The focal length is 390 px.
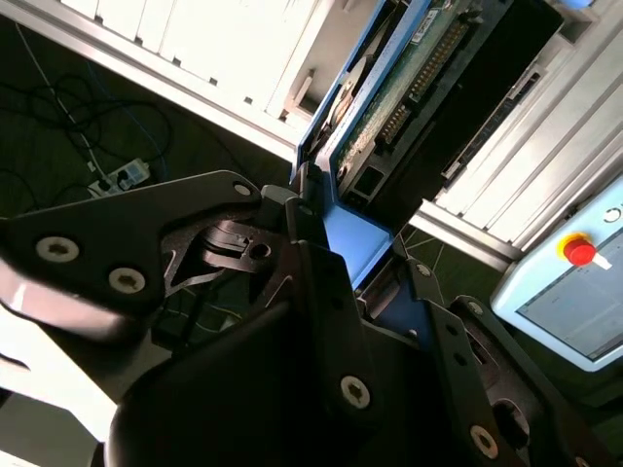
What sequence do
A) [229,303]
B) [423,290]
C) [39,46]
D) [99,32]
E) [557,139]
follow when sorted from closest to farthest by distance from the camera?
1. [423,290]
2. [99,32]
3. [557,139]
4. [39,46]
5. [229,303]

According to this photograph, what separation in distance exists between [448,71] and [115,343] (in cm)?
10.6

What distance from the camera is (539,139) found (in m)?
0.417

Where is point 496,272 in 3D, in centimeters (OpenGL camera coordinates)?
(75.5, -16.8, -154.9)

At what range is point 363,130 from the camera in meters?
0.145

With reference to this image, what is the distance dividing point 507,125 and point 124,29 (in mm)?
403

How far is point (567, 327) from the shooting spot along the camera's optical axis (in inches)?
19.93

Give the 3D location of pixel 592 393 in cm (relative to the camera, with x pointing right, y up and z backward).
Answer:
(136.5, -78.5, -184.2)

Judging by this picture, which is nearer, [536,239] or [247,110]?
[247,110]

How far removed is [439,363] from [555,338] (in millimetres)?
540

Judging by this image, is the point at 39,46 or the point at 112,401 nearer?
the point at 112,401

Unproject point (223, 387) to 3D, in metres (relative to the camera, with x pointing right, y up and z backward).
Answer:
(-0.014, -0.026, -0.063)

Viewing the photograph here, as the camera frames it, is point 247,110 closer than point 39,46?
Yes

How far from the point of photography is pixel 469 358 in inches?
3.54

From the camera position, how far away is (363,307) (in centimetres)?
12.7

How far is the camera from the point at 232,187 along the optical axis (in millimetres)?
107

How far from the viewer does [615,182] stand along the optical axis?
406mm

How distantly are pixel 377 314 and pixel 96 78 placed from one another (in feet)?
4.464

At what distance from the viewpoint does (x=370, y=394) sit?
0.221 feet

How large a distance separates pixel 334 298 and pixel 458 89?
69mm

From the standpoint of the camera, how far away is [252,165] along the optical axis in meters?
1.322

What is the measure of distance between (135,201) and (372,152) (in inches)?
2.90

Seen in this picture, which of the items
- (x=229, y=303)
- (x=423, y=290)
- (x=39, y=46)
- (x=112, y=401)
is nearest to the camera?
(x=112, y=401)
